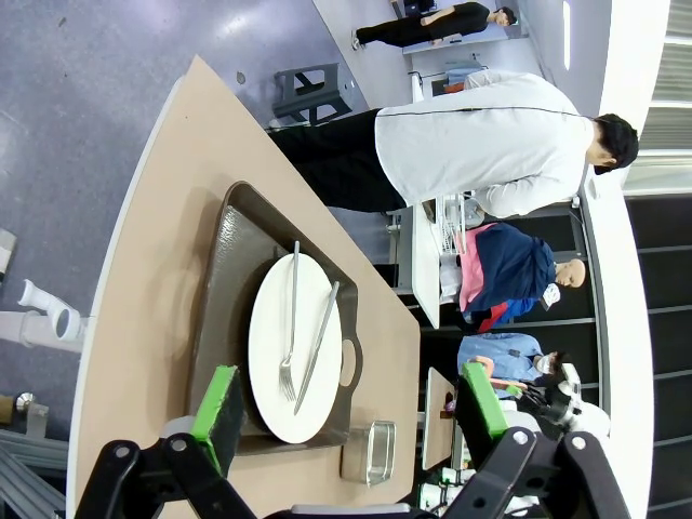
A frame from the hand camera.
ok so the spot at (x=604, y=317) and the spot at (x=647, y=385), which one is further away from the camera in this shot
The spot at (x=604, y=317)
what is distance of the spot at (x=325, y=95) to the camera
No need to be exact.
~7 feet
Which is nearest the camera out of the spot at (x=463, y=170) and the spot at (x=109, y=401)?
The spot at (x=109, y=401)
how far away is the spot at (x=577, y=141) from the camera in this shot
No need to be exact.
~4 feet
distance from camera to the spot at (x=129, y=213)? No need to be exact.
~1 foot
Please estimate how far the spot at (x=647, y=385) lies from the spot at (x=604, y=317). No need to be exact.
~3 feet
